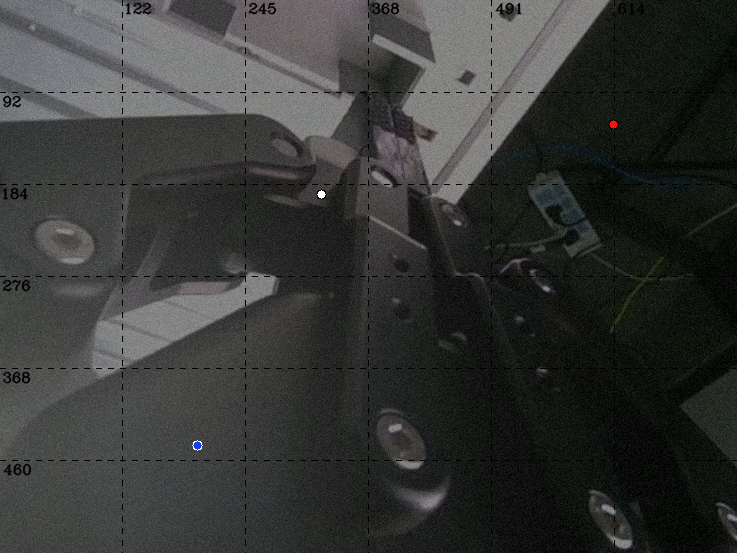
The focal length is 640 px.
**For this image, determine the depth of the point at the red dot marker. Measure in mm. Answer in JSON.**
{"answer_mm": 1299}

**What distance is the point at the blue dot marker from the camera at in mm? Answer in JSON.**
{"answer_mm": 65}

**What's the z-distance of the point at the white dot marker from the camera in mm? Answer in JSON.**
{"answer_mm": 124}

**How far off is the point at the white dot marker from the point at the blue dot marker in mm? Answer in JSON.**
{"answer_mm": 68}

